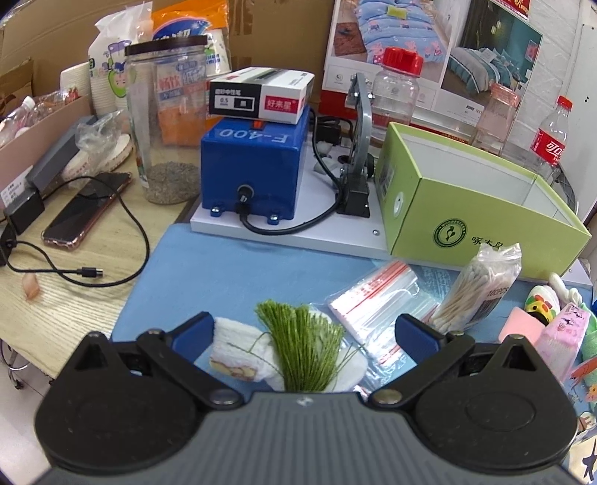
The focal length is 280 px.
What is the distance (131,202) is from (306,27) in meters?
0.38

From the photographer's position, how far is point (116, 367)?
0.200 feet

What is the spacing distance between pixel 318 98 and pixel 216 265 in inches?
14.33

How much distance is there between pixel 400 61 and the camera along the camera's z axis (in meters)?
0.28

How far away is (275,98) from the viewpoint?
253mm

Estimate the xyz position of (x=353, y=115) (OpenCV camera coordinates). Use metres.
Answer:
(0.085, -0.244, 0.463)

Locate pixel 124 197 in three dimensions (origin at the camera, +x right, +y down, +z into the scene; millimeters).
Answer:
(-251, -70, 316)

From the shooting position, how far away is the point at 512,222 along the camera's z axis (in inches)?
8.74

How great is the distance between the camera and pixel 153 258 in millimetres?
242

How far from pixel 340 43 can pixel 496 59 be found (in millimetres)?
300

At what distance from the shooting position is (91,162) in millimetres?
297

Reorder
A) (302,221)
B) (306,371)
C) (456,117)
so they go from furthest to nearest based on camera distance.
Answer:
(456,117), (302,221), (306,371)

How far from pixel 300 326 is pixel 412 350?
0.07m

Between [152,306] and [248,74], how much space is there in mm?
275

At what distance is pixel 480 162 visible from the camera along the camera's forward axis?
335 mm

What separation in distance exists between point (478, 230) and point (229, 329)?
23.6cm

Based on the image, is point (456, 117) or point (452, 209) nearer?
point (452, 209)

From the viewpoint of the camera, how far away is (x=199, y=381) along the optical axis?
0.06 m

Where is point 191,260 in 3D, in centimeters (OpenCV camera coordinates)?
(-11.0, 1.1, 24.9)

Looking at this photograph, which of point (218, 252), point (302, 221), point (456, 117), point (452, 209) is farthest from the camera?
point (456, 117)

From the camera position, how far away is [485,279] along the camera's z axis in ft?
0.59

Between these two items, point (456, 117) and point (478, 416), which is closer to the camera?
point (478, 416)
